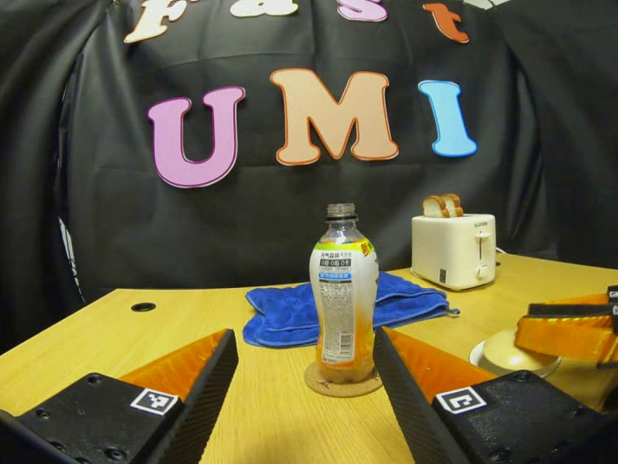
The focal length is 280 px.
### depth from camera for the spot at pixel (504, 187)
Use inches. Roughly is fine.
29

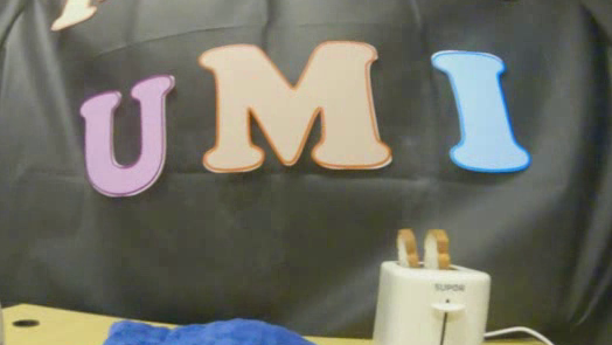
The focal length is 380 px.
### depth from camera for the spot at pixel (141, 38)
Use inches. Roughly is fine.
37

